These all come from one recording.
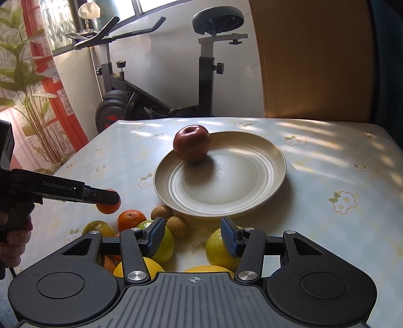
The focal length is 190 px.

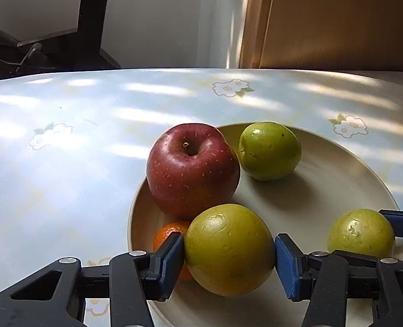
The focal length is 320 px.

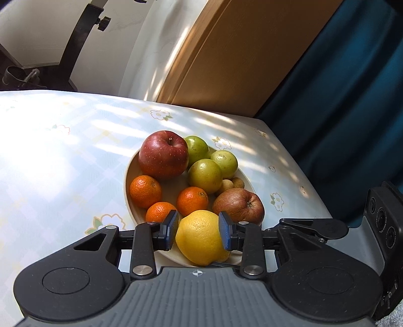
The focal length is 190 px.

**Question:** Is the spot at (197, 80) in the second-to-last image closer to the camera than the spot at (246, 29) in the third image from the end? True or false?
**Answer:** True

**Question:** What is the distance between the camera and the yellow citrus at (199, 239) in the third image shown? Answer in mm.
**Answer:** 168

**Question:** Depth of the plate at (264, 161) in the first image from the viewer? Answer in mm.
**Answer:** 283

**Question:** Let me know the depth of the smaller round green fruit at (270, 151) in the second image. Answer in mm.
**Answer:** 228

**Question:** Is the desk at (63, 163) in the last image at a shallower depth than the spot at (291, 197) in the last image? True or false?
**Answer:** True

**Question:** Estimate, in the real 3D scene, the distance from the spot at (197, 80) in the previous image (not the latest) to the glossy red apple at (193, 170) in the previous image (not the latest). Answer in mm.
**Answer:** 200

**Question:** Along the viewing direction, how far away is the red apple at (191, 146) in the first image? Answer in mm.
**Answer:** 291

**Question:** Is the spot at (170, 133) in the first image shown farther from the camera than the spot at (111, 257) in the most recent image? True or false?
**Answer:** True

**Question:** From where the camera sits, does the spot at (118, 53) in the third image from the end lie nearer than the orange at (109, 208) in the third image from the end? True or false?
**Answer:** False

